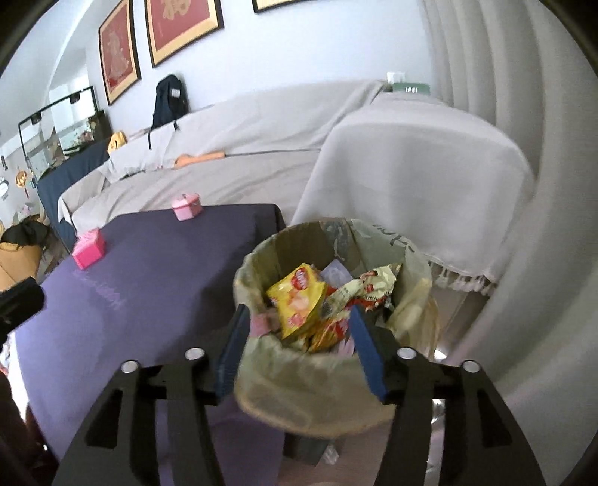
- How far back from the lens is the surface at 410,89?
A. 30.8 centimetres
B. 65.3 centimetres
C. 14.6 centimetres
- B
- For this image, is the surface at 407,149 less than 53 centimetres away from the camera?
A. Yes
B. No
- A
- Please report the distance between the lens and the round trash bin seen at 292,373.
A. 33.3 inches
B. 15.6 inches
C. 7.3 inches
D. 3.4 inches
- C
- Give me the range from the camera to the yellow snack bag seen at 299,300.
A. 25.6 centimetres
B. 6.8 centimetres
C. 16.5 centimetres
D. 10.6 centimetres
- A
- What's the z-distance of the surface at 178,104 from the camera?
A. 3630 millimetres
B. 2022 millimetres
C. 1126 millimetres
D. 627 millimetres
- C
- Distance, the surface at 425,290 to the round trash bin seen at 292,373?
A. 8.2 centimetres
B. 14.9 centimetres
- B
